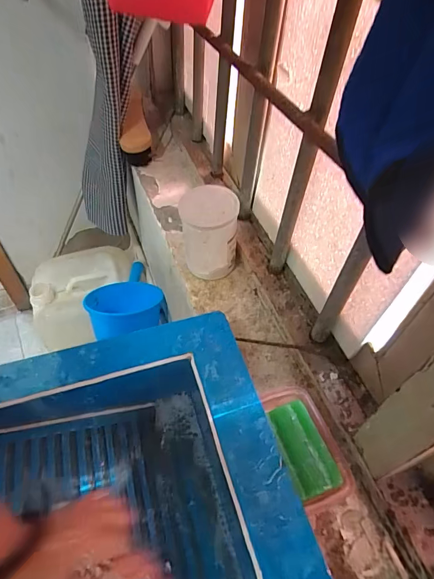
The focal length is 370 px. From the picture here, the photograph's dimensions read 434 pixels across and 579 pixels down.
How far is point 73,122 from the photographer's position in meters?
0.940

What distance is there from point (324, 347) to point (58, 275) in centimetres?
81.2

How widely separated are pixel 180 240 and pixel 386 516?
0.487 m

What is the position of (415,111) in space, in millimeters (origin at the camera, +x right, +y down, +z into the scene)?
(112, -101, 206)

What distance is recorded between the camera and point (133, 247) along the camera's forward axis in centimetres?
115.8

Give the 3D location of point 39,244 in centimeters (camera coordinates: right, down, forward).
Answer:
(-60.0, -15.4, 121.4)

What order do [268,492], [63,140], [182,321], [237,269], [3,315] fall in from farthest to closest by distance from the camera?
1. [3,315]
2. [63,140]
3. [237,269]
4. [182,321]
5. [268,492]

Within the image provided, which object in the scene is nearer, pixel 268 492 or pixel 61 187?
pixel 268 492

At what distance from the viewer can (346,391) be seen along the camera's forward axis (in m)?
0.473

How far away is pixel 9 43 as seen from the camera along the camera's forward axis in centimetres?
84.3

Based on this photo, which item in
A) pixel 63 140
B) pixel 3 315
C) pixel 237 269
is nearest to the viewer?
pixel 237 269

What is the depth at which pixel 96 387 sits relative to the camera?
446 millimetres

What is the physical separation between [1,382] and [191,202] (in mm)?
340

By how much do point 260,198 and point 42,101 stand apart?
71.7 cm

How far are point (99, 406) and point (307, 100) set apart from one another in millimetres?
461

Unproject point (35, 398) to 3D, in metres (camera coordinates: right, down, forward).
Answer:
(-0.208, 0.124, 0.424)

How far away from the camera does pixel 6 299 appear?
4.769 ft

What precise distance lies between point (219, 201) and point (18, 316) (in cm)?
122.5

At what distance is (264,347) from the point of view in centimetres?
54.2

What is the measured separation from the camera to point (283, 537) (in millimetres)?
358

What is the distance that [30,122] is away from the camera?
0.963m

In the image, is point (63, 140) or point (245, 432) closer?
point (245, 432)

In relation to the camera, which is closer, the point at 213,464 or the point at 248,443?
the point at 248,443
